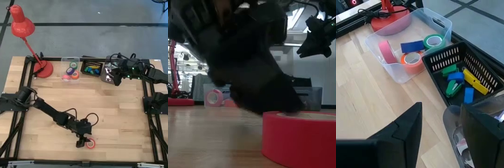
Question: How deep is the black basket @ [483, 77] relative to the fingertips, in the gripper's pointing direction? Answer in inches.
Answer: 8.1 inches

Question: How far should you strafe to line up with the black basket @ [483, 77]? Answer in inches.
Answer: Right 4.1 inches

